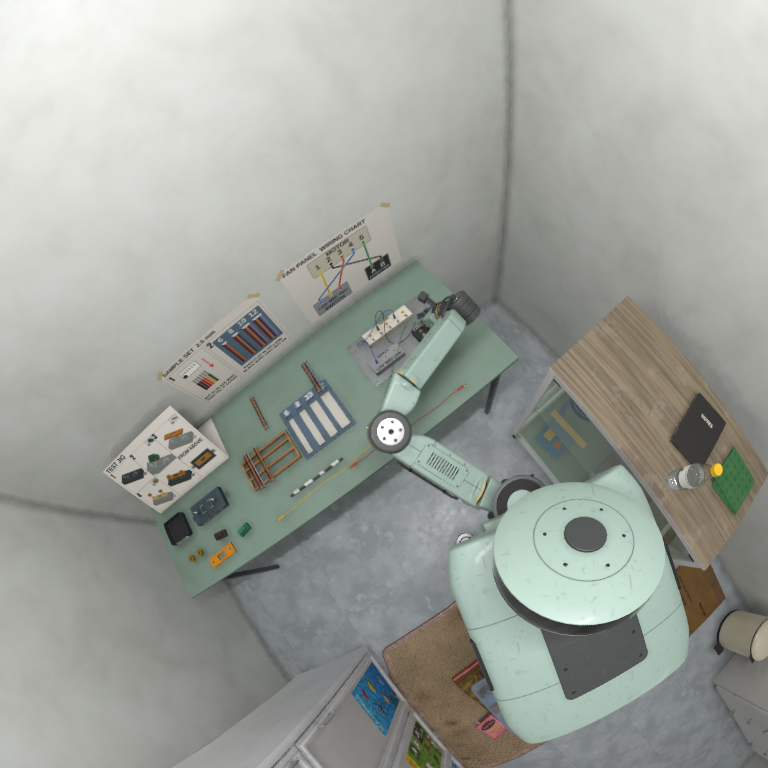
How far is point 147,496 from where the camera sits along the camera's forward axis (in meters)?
1.14

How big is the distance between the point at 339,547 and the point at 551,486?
1.55 metres

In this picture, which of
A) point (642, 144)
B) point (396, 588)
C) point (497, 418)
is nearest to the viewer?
point (642, 144)

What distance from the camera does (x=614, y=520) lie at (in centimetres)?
39.0

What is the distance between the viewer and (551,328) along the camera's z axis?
1776 mm

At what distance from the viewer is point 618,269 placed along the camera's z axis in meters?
1.08

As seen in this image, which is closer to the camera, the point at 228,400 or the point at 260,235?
the point at 260,235

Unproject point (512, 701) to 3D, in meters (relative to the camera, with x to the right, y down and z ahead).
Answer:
(0.220, 0.545, 0.417)

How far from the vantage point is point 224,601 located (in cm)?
165.1

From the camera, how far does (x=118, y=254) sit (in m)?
0.64

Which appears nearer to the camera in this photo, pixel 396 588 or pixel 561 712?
pixel 561 712

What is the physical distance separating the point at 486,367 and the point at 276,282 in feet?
2.39

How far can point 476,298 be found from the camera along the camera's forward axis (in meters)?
1.97

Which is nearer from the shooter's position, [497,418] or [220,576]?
[220,576]

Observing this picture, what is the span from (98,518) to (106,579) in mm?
319

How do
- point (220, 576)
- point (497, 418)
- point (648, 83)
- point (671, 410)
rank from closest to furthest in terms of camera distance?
point (648, 83) → point (671, 410) → point (220, 576) → point (497, 418)

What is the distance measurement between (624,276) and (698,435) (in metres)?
0.63

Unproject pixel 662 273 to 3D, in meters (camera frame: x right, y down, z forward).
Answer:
(0.922, -0.366, 0.899)

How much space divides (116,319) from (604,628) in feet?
3.80

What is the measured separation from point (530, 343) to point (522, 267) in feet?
1.65

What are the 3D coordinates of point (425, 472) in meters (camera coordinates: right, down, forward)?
(0.091, 0.193, 0.765)

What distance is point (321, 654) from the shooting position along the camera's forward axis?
1565 millimetres

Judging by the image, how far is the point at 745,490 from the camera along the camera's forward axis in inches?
26.81
